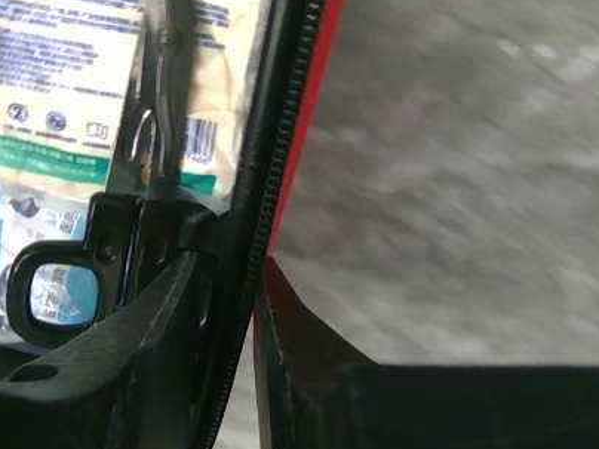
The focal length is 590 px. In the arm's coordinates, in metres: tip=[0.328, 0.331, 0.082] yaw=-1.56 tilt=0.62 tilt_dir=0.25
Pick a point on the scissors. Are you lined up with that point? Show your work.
Scissors: pixel (132, 239)
Going straight down, the gripper lands at: (226, 267)
Offset right in the image ≈ -0.026 m
Offset up in the image ≈ 0.004 m
Image right, in the arm's axes = (cos(yaw), sin(yaw)) = (cos(-1.56), sin(-1.56)) = (0.011, -1.000)
Image up, in the arm's axes = (-sin(yaw), cos(yaw)) = (1.000, 0.011)
Move = offset right · image right + offset up · image up = -0.026 · (0.011, -1.000) + 0.004 · (1.000, 0.011) = (0.004, 0.026) m
Goal = tip + move = (0.328, 0.331) + (0.004, 0.026) = (0.332, 0.357) m
Length of the move = √(0.004² + 0.026²) = 0.026 m
Lined up (within 0.02 m)? 0.026 ≥ 0.02, so no
